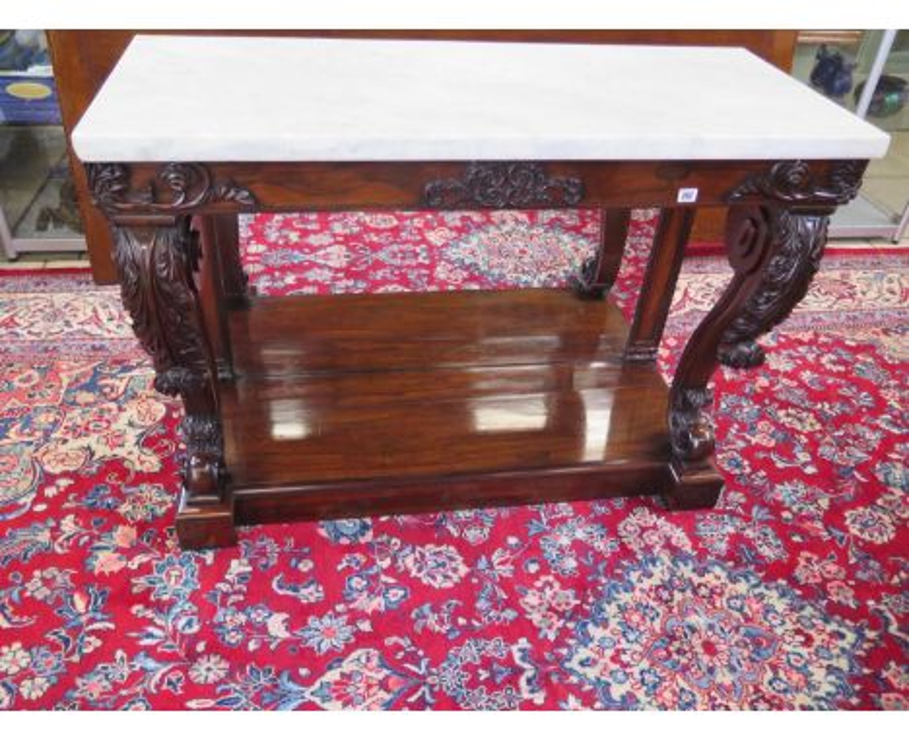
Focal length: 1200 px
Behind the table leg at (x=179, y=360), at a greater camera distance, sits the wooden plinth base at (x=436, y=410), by 0.42 m.
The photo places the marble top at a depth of 2.00 m.
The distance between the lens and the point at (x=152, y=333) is 2.02 m.
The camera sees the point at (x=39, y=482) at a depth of 2.42 m.
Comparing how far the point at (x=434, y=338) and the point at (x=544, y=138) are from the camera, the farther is the point at (x=434, y=338).
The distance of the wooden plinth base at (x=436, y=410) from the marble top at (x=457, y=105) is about 0.73 m.
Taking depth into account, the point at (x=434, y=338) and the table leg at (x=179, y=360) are 0.76 m apart.
